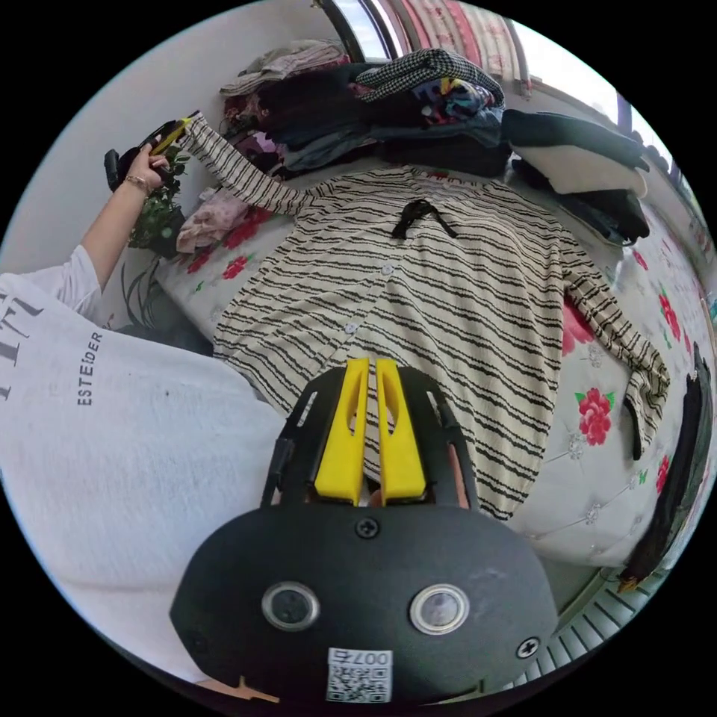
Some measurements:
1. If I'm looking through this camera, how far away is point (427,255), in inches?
about 17.2 inches
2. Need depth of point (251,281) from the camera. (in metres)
about 0.560 metres
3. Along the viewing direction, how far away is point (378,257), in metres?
about 0.468 metres
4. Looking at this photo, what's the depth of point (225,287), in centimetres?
about 62.4 centimetres
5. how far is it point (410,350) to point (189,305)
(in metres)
about 0.862 metres
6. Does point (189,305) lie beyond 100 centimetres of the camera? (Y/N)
N
